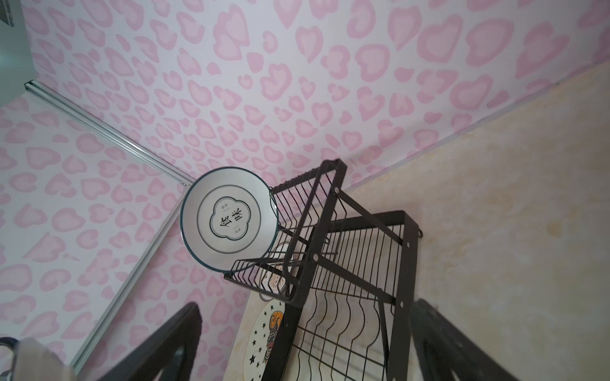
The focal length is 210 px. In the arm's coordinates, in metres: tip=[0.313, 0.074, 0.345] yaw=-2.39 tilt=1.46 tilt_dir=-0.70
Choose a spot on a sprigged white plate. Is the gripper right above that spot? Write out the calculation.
Sprigged white plate: at (229, 223)
Spot straight below the gripper: below the image
Gap right in the image ~ -0.258 m
Gap up in the image ~ 0.277 m
Image right, in the arm's axes = (cos(yaw), sin(yaw)) = (cos(-2.39), sin(-2.39)) = (-0.731, -0.683)
Image up, in the arm's axes = (-sin(yaw), cos(yaw)) = (0.683, -0.731)
Move = gap right * image right + gap up * image up = -0.258 * (-0.731, -0.683) + 0.277 * (0.683, -0.731) = (0.378, -0.026) m
Goal = tip + move = (0.313, 0.074) + (0.378, -0.026) = (0.691, 0.048) m
Distance to move = sqrt(0.378**2 + (-0.026)**2) = 0.379 m
Lined up (within 0.02 m)? 0.379 >= 0.02, so no
